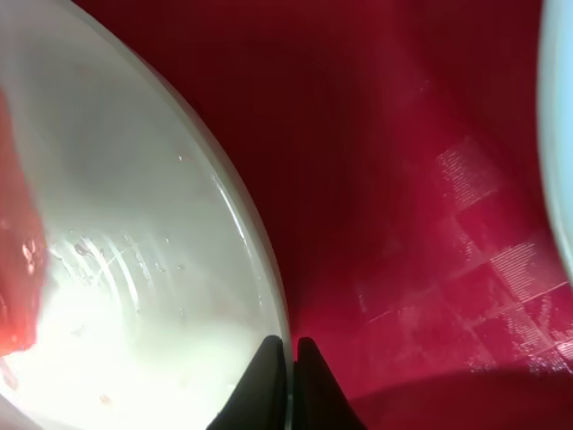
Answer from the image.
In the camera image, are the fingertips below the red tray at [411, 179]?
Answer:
Yes.
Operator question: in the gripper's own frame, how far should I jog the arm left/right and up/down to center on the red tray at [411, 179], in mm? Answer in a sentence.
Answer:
Aligning the claw with the red tray at [411, 179] in the gripper frame takes 27 millimeters to the right and 42 millimeters up.
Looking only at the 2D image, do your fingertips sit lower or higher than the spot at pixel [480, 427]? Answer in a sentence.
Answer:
The fingertips are higher in the 2D image.
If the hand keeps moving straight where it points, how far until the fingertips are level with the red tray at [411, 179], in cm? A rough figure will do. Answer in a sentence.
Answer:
Along where the gripper points, the separation between its tips and the red tray at [411, 179] is 1 centimeter.
